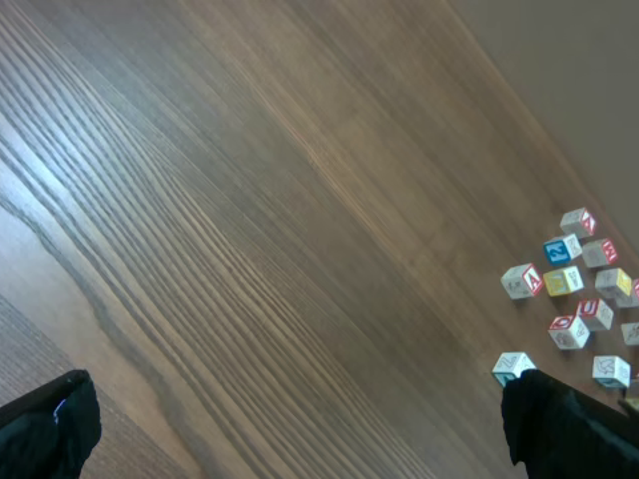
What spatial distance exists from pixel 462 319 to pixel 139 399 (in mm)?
335

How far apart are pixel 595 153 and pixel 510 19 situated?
0.760ft

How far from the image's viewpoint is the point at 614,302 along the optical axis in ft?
2.058

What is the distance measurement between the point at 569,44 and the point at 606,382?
44.5cm

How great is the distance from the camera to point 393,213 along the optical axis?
1.547 feet

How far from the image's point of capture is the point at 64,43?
0.349m

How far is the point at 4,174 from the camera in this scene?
30.5 cm

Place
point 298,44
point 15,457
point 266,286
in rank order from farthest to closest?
point 298,44
point 266,286
point 15,457

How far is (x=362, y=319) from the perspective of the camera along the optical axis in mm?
417

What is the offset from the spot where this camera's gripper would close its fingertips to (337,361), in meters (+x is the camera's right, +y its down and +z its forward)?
(0.019, 0.077, 0.298)

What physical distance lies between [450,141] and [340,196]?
19.5 centimetres

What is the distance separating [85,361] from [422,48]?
528mm

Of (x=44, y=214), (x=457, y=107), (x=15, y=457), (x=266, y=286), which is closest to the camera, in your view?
(x=15, y=457)

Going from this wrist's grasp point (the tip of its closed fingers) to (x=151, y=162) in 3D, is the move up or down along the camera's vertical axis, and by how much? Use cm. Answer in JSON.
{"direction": "up", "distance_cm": 9.8}

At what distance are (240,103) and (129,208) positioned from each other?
0.493 ft

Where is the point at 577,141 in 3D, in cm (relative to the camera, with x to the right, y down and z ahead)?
(38.1, -14.5, 64.4)

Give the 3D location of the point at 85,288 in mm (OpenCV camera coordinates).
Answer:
(-172, 36, 312)

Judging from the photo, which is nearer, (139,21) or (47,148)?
(47,148)

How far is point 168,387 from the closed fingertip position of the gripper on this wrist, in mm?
263

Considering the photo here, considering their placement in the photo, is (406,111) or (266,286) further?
(406,111)

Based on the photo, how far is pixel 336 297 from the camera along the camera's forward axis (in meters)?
0.410

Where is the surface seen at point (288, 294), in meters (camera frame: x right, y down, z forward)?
(-0.028, 0.050, 0.387)

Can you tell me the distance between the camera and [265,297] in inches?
14.81

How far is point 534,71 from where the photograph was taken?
619 mm

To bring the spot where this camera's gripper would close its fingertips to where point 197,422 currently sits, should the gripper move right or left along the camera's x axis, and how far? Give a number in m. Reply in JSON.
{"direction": "left", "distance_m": 0.089}

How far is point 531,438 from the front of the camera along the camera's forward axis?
0.089m

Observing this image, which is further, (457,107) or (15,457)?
(457,107)
